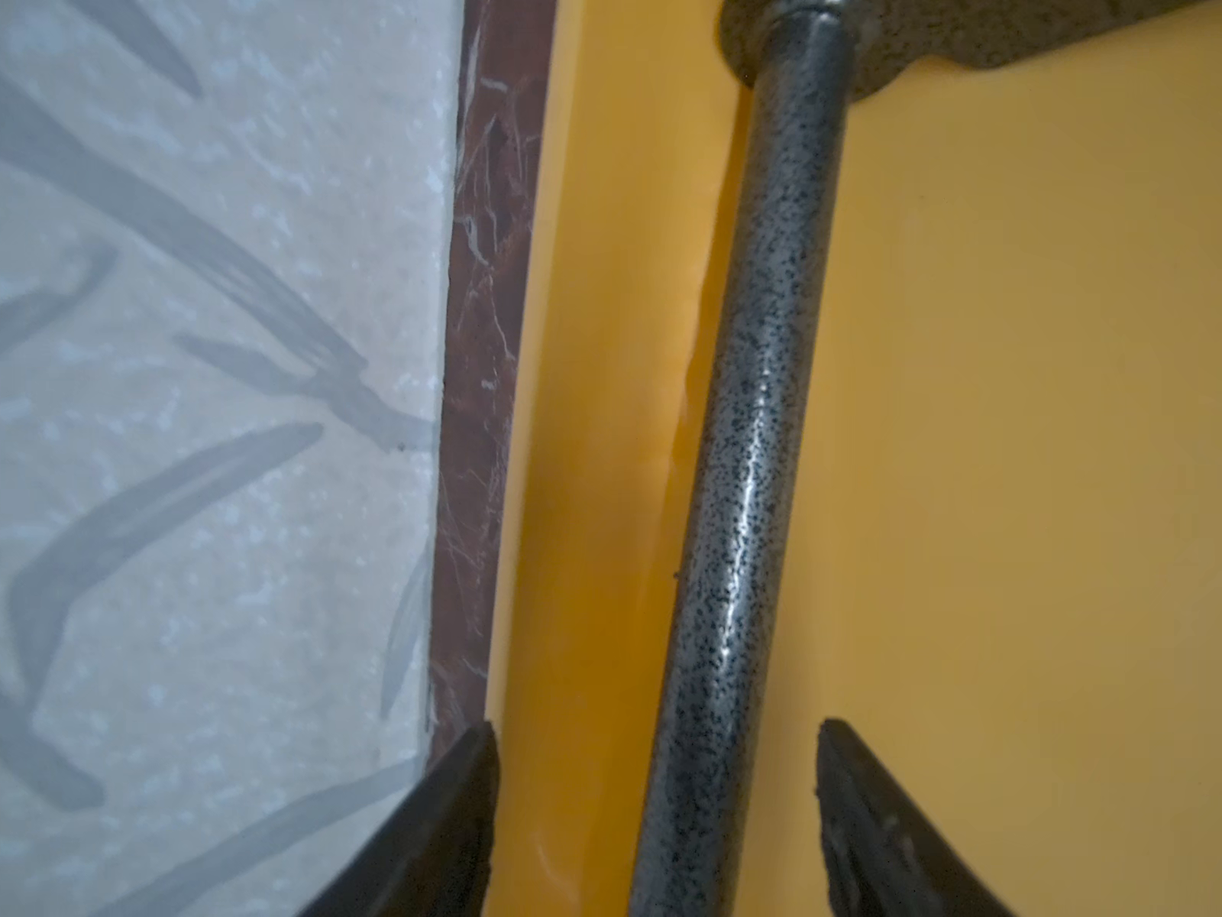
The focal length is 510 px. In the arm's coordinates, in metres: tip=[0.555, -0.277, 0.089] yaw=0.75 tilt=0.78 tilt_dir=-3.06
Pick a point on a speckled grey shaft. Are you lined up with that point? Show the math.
Speckled grey shaft: pixel (693, 819)
Spot straight below the gripper: (687, 725)
Gap right in the picture ≈ 0.003 m
Gap up in the picture ≈ -0.016 m
Picture right, in the arm's axes = (cos(yaw), sin(yaw)) = (cos(0.75), sin(0.75)) = (0.732, 0.682)
Picture up, in the arm's axes = (-sin(yaw), cos(yaw)) = (-0.682, 0.732)
Move = gap right * picture right + gap up * picture up = 0.003 * (0.732, 0.682) + (-0.016) * (-0.682, 0.732) = (0.013, -0.010) m
New position = tip + move = (0.555, -0.277) + (0.013, -0.010) = (0.568, -0.287) m
Distance to move = sqrt(0.013^2 + (-0.010)^2) = 0.016 m
Lined up (within 0.02 m)? 0.016 < 0.02, so yes
